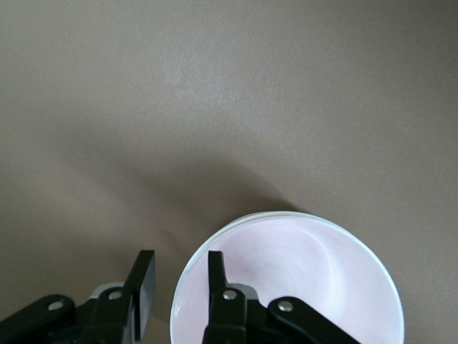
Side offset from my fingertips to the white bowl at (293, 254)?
69 mm to the right to line up with the white bowl at (293, 254).

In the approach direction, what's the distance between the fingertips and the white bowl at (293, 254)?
Approx. 39 mm.

